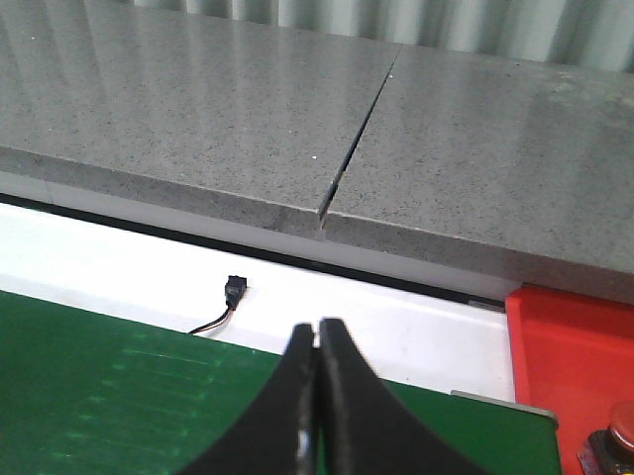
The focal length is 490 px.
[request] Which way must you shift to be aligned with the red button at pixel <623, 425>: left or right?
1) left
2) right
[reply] 2
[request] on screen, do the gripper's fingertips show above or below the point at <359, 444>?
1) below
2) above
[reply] 2
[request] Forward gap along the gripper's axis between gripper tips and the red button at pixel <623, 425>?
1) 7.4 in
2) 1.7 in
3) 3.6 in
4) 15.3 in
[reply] 1
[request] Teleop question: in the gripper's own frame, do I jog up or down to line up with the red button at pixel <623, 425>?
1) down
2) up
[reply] 1
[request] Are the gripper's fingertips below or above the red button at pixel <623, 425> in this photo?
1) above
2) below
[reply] 1
